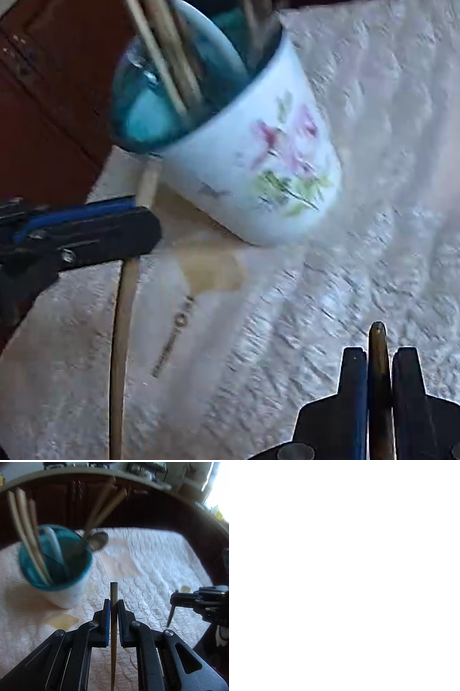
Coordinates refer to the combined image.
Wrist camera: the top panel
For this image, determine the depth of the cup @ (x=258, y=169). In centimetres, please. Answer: 25.4 cm
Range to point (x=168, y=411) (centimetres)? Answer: 27.9 cm
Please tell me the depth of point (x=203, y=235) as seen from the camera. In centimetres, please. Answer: 35.2 cm
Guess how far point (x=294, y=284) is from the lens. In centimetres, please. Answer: 27.9 cm
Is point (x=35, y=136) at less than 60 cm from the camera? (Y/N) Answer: N
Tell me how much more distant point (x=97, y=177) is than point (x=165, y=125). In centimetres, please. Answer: 109.6 cm
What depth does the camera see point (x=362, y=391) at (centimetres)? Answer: 9.7 cm
